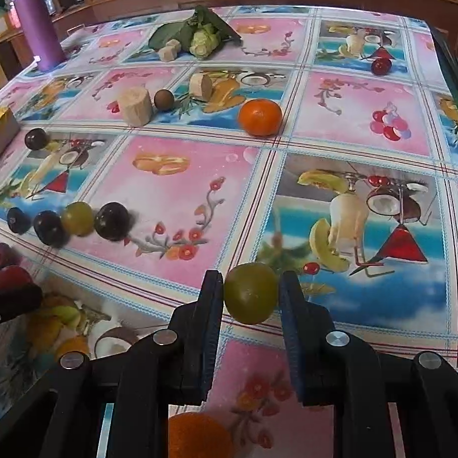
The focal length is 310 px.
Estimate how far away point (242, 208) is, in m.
0.210
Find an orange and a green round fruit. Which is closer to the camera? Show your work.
Orange: at (259, 115), depth ≈ 23.8 cm
Green round fruit: at (250, 284), depth ≈ 11.9 cm
Depths: 11.9 < 23.8
Answer: green round fruit
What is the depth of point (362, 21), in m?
0.385
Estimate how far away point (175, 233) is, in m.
0.201
